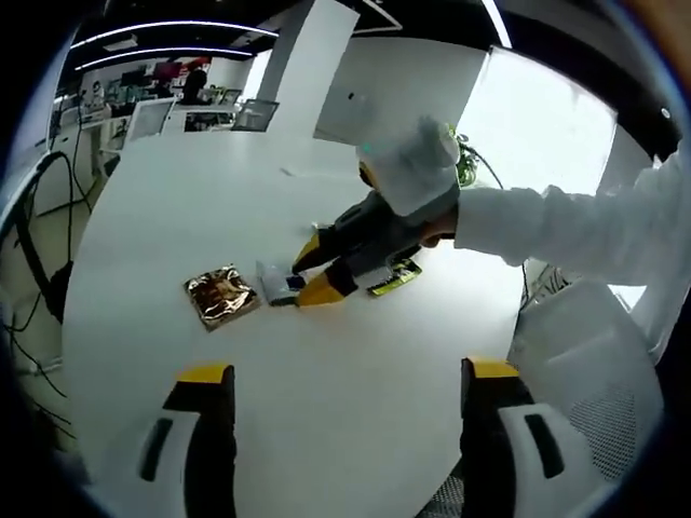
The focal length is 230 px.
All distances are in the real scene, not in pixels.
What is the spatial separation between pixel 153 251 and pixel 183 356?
0.146 meters

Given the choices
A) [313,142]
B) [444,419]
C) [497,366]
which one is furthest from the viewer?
[313,142]

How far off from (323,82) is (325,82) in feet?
0.112

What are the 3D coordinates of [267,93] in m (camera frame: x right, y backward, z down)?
(-1.083, -2.264, -2.175)

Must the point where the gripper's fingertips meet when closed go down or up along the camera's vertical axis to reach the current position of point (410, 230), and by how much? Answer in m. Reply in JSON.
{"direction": "up", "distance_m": 0.074}

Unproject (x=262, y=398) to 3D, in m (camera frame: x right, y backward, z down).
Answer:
(-0.065, -0.138, 0.104)

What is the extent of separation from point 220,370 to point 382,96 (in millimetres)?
3489

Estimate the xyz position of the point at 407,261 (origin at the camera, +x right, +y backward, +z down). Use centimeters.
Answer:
(9.2, -35.3, 0.4)

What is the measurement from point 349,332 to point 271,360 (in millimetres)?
82

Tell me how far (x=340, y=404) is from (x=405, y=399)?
2.39 inches

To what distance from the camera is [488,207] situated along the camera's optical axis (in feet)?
0.584

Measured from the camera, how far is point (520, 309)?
376 mm

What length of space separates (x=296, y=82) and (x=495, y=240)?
119.90 inches

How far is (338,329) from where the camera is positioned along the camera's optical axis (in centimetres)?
21.6

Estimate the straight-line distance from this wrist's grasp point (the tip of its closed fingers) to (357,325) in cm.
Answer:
10.5

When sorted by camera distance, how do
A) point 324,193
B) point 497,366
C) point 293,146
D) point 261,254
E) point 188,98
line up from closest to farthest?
point 497,366 < point 261,254 < point 324,193 < point 293,146 < point 188,98

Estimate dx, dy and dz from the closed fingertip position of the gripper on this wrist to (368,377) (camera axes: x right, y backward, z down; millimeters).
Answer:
(19, -59, 55)

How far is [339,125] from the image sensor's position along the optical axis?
10.392ft

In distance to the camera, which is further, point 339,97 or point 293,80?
point 339,97

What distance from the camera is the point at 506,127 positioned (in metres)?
1.789

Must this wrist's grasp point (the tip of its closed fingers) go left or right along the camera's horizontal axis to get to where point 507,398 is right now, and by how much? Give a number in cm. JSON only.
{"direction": "right", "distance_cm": 6.2}

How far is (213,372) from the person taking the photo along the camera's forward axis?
79 mm

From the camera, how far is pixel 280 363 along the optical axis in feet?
0.549

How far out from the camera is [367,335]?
0.221 metres

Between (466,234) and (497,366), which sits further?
(466,234)

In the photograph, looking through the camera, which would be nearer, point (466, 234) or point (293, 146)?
point (466, 234)

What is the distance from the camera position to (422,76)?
217.4cm
